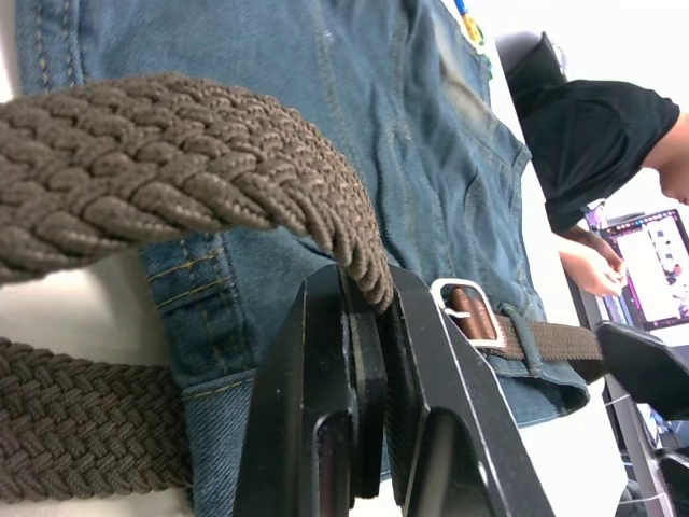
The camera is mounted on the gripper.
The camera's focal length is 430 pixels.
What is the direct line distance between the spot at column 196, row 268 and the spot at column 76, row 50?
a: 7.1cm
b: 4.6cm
a
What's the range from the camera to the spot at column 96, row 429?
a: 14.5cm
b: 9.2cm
b
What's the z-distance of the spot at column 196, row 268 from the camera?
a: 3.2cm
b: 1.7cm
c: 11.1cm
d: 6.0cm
c
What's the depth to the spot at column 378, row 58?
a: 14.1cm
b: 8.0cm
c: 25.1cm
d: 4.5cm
c
